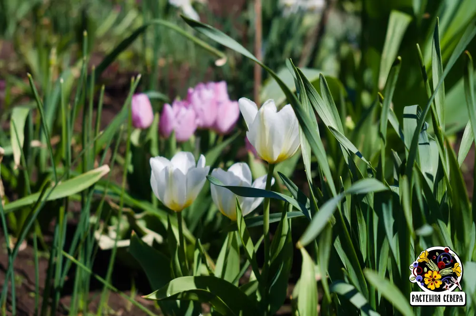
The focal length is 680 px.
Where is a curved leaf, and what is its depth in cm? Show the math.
Pixel: (62, 188)
Opposite edges: (4, 210), (109, 170)
Size in the image = √((109 − 4)² + (210 − 170)²) = 112 px
Actual size ≈ 12.1 cm
Distance from the camera = focal length × actual size ÷ size in the image = 680 × 12.1 ÷ 112 = 73.5 cm
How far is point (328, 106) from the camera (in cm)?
63.7
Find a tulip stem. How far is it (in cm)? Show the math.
Pixel: (267, 222)
Opposite edges: (265, 285), (270, 163)
Size in the image = √((270 − 265)² + (285 − 163)²) = 122 px
Actual size ≈ 11.4 cm
Distance from the camera = focal length × actual size ÷ size in the image = 680 × 11.4 ÷ 122 = 63.5 cm
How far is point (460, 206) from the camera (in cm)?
57.5
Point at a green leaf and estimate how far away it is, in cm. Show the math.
Pixel: (288, 93)
Opposite edges: (182, 16), (335, 193)
Size in the image = √((335 − 182)² + (193 − 16)²) = 234 px
Actual size ≈ 19.2 cm
Distance from the camera = focal length × actual size ÷ size in the image = 680 × 19.2 ÷ 234 = 55.8 cm
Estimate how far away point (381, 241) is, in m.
0.61
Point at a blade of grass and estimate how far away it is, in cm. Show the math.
Pixel: (43, 124)
Opposite edges: (29, 73), (57, 180)
Size in the image = √((57 − 29)² + (180 − 73)²) = 111 px
Actual size ≈ 11.2 cm
Distance from the camera = focal length × actual size ÷ size in the image = 680 × 11.2 ÷ 111 = 68.6 cm
